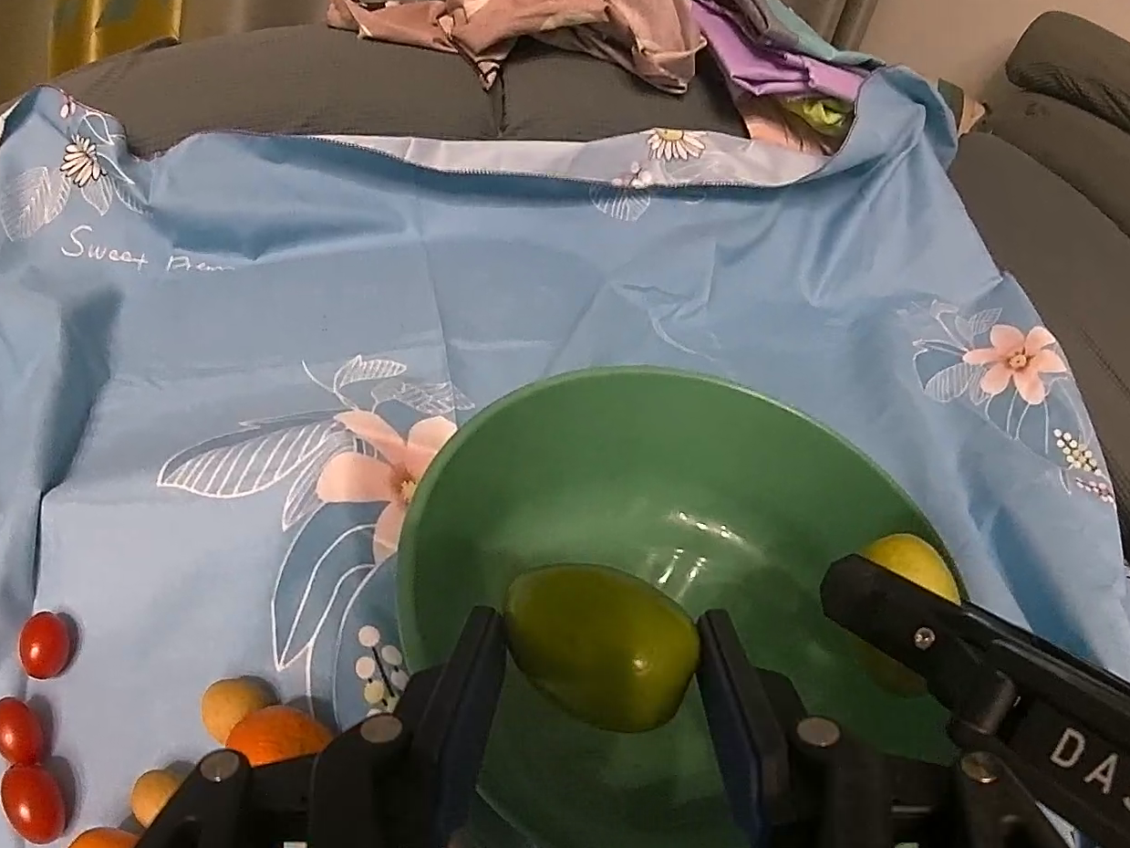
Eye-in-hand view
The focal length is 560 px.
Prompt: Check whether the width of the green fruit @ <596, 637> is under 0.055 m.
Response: yes

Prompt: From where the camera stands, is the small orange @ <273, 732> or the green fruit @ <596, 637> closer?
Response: the green fruit

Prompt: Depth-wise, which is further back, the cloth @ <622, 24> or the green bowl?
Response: the cloth

